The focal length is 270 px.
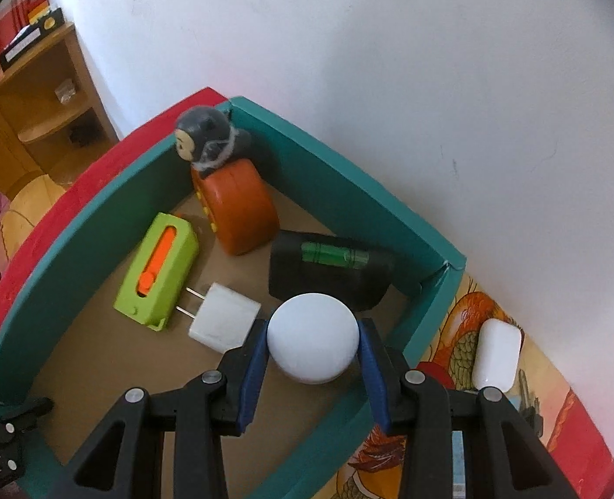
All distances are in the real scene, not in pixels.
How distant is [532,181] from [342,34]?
148 mm

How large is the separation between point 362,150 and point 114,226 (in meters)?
0.186

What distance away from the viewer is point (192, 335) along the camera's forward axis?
137mm

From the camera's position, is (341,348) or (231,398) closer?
(231,398)

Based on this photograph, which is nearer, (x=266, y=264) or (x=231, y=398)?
(x=231, y=398)

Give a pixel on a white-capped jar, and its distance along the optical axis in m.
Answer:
[313,342], 0.104 m

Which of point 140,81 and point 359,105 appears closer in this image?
point 359,105

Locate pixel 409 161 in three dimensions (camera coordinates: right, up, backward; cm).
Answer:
(7.2, 6.2, -17.3)

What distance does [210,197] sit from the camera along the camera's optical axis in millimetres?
145

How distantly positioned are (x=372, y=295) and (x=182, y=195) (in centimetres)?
15.3

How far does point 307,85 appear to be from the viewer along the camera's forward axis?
0.586 feet

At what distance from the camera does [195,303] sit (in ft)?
0.520

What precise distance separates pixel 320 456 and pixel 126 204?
0.182 m

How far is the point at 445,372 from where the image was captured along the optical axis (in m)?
0.156

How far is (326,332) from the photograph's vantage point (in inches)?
4.14

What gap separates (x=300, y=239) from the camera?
0.135m

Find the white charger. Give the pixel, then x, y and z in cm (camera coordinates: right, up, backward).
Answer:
(224, 323), at (-4.6, -4.1, -14.1)

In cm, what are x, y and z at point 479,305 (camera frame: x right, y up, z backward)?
(13.8, -4.4, -18.0)

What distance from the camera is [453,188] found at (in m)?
0.163
